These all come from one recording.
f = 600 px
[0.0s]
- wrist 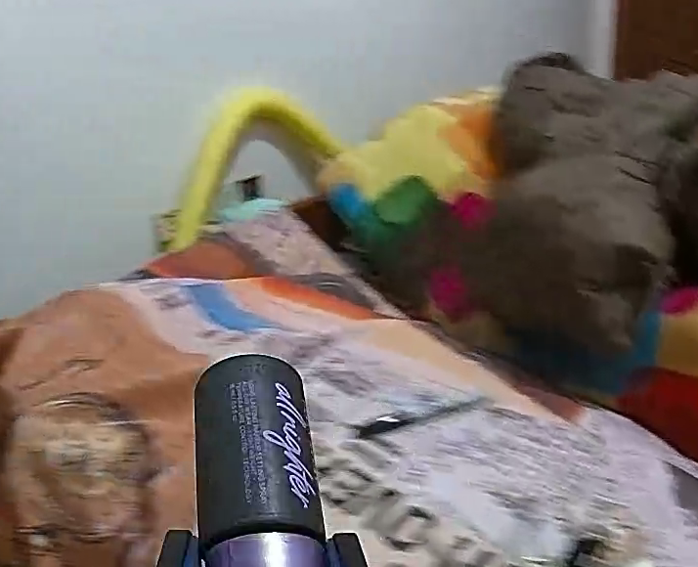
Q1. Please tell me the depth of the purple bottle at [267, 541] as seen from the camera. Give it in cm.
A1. 10 cm

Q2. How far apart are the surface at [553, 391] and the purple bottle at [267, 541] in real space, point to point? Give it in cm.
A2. 48 cm

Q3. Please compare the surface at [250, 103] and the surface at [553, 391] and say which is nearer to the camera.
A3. the surface at [553, 391]

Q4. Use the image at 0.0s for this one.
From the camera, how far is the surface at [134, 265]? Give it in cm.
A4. 139 cm

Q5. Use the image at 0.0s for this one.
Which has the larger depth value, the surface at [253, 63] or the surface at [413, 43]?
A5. the surface at [413, 43]

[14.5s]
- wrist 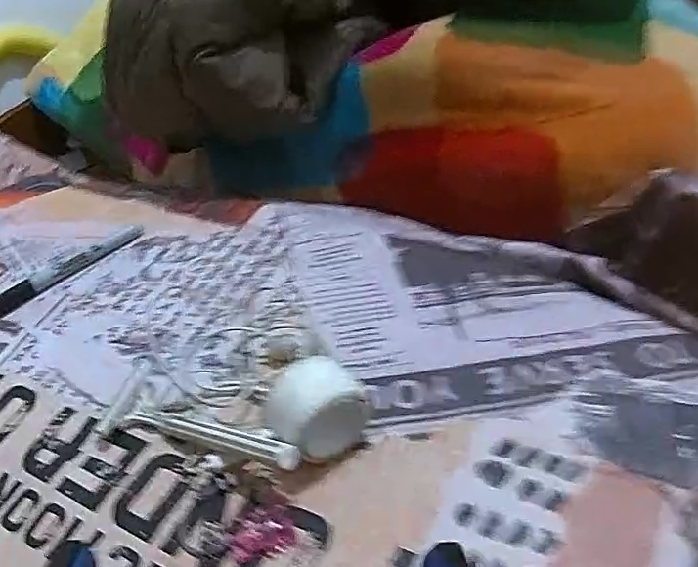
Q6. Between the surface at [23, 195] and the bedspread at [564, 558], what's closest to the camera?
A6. the bedspread at [564, 558]

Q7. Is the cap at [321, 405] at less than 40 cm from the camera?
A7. yes

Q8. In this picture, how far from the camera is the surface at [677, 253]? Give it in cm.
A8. 33 cm

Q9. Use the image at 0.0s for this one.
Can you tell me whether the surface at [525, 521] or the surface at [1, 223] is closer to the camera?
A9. the surface at [525, 521]

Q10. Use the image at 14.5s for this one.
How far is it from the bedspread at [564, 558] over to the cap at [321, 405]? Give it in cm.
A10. 11 cm

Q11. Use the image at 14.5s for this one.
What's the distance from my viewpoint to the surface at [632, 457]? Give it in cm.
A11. 22 cm

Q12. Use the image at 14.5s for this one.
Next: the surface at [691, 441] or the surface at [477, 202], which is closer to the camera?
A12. the surface at [691, 441]

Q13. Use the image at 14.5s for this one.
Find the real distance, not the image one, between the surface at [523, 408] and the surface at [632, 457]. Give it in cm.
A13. 5 cm

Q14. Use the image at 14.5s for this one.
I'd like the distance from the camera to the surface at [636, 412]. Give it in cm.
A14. 24 cm

